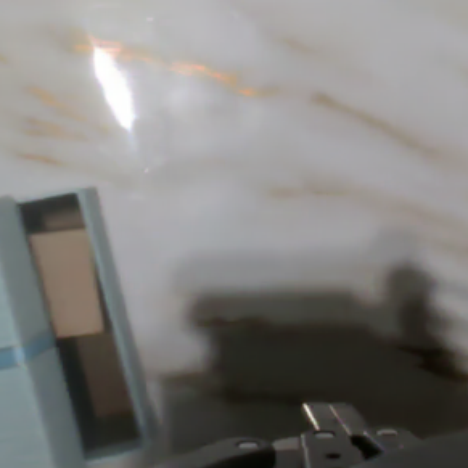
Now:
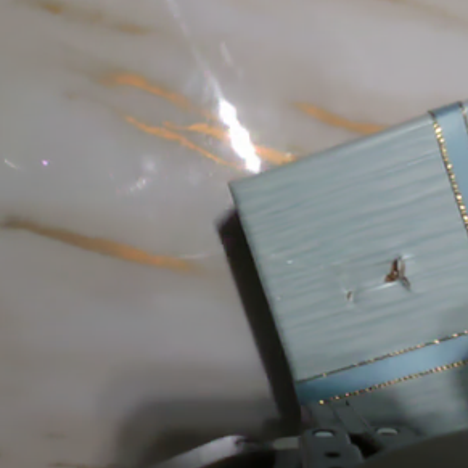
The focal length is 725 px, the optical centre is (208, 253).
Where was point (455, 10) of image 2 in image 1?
out of view
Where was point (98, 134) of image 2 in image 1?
out of view
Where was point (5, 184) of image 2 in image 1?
out of view
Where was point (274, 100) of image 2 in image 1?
out of view
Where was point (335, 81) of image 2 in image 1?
out of view
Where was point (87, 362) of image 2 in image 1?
out of view
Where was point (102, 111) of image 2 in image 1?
out of view
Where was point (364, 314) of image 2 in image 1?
out of view
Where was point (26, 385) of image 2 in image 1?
out of view
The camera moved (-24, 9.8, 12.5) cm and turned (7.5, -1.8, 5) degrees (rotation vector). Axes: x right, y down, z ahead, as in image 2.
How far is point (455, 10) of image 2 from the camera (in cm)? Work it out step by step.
Same point in image 1: out of view, so can't triangulate
Estimated depth ≈ 32.3 cm
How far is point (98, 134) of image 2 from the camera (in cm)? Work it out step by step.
Same point in image 1: out of view, so can't triangulate
Estimated depth ≈ 31.9 cm
